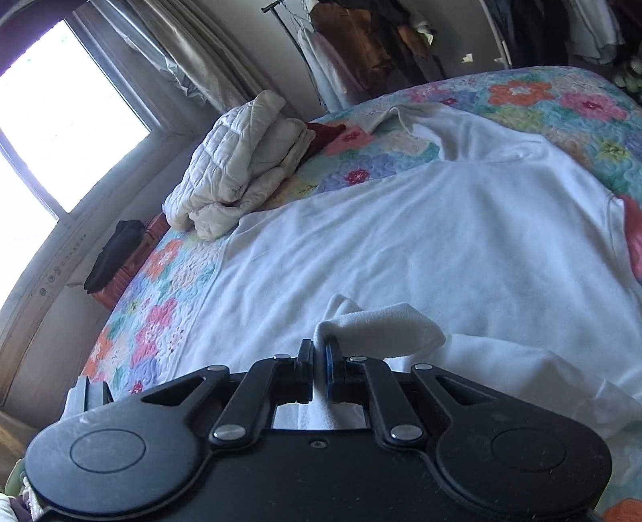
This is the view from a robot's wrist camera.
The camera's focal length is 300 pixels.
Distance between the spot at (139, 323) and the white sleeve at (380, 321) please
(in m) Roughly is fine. About 0.68 m.
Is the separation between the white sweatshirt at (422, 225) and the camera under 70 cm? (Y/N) Y.
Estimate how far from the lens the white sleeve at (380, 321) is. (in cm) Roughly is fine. About 15 cm.
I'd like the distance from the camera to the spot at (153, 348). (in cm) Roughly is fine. About 53 cm.
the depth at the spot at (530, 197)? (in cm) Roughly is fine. About 28 cm.
